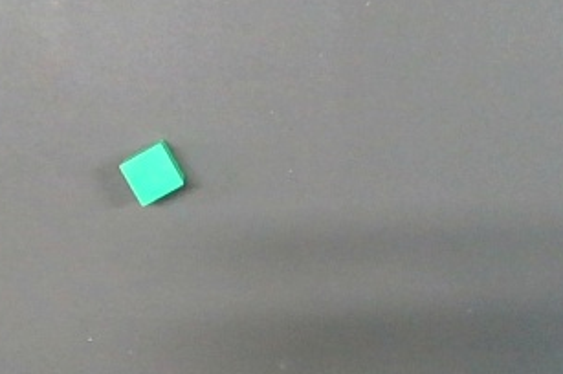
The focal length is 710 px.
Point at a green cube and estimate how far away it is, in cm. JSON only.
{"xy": [151, 171], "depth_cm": 52.9}
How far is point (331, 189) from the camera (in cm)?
55.6
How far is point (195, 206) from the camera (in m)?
0.561
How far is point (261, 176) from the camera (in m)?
0.555
